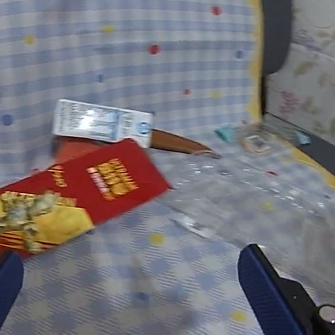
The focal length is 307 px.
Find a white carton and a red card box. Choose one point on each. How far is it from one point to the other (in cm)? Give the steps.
White carton: pixel (103, 125), depth: about 32.9 cm
Red card box: pixel (60, 208), depth: about 27.6 cm
Gap across the image: about 9.1 cm
Depth gap = 32.9 - 27.6 = 5.3 cm
Straight-line distance = sqrt(gap across the image^2 + depth gap^2) = sqrt(9.1^2 + 5.3^2) = 10.5 cm
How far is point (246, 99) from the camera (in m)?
0.501
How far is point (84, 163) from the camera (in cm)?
30.9
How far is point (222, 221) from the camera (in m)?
0.300
